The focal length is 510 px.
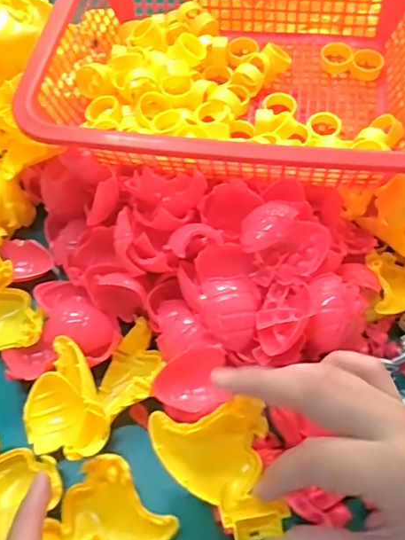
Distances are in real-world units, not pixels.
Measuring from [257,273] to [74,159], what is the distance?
0.155 m

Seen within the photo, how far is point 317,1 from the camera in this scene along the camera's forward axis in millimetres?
409

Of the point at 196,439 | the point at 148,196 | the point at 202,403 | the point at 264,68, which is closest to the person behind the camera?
the point at 196,439

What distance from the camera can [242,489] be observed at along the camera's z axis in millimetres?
264

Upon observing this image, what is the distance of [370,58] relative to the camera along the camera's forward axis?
1.341ft

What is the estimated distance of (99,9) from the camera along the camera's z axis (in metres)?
0.417

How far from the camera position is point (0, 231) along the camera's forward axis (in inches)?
15.24

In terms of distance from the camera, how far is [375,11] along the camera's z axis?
413mm

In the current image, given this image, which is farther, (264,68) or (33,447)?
(264,68)

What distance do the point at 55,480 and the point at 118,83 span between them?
276 millimetres

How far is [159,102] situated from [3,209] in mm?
144

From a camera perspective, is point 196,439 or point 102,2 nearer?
point 196,439

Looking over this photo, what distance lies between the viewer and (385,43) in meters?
0.412

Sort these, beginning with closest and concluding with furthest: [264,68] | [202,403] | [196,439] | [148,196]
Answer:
[196,439] < [202,403] < [148,196] < [264,68]

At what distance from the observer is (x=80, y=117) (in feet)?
1.265

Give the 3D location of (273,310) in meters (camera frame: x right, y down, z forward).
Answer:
(0.044, 0.025, 0.312)

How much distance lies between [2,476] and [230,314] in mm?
164

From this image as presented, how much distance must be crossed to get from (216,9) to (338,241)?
230 mm

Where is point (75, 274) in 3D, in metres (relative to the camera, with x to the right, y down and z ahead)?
(-0.088, 0.003, 0.358)

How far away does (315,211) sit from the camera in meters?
0.387

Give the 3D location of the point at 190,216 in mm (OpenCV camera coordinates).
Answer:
(-8, -37, 347)

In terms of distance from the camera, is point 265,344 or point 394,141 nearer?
point 265,344
